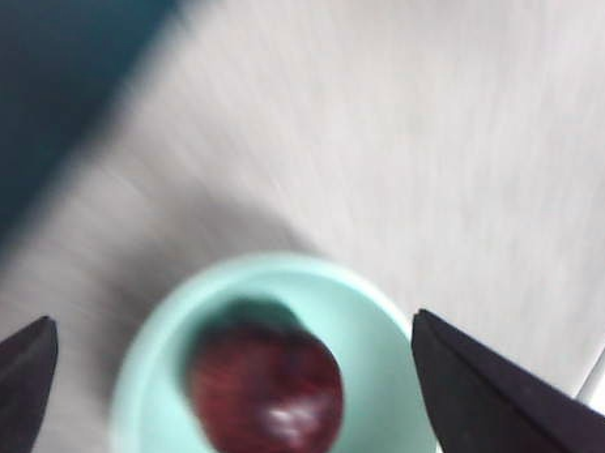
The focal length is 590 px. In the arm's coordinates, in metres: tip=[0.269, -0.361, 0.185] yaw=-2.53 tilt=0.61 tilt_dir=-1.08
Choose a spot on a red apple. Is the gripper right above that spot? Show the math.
Red apple: pixel (267, 388)
Where the gripper would land: (218, 333)
Error right in the picture ≈ 0.017 m
Error up in the picture ≈ -0.019 m
Picture right, in the arm's axes = (cos(yaw), sin(yaw)) = (cos(-2.53), sin(-2.53)) = (-0.819, -0.574)
Picture up, in the arm's axes = (-sin(yaw), cos(yaw)) = (0.574, -0.819)
Move = error right × picture right + error up × picture up = 0.017 × (-0.819, -0.574) + (-0.019) × (0.574, -0.819) = (-0.025, 0.006) m
New position = tip + move = (0.269, -0.361) + (-0.025, 0.006) = (0.244, -0.355) m
Distance to move = √((-0.025)² + 0.006²) = 0.026 m
Lined up (within 0.02 m)? 0.026 ≥ 0.02, so no
